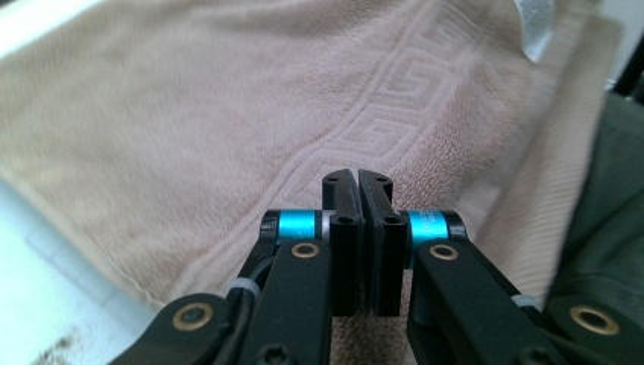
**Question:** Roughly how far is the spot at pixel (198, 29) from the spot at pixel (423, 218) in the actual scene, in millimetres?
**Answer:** Approx. 261 millimetres

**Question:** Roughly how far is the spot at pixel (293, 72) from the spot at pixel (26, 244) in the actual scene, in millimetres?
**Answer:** Approx. 194 millimetres

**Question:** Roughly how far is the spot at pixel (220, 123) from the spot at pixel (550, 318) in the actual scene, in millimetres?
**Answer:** Approx. 199 millimetres

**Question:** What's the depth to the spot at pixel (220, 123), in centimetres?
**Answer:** Approx. 21.5 centimetres

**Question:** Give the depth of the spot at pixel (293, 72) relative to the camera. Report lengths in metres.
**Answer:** Approx. 0.240 metres

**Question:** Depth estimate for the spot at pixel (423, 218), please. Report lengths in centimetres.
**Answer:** Approx. 8.6 centimetres

